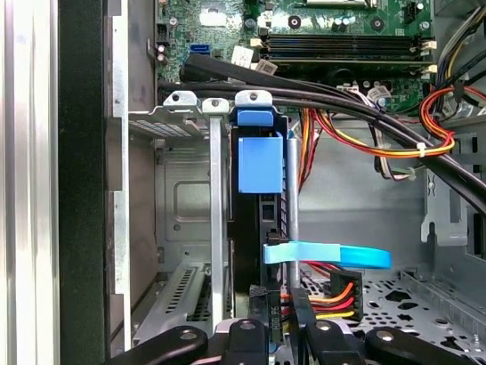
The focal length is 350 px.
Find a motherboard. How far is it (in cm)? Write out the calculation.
Location: (334, 15)
Edge pixels: (157, 28), (432, 28)
Size in the image = 432 - 157 = 275 px
Real size ~ 24.1 cm
Distance from the camera = focal length * real size / size in the image = 350 * 24.1 / 275 = 30.7 cm
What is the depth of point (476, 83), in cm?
32.6
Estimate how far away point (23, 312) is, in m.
0.310
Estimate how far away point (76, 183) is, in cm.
14.3
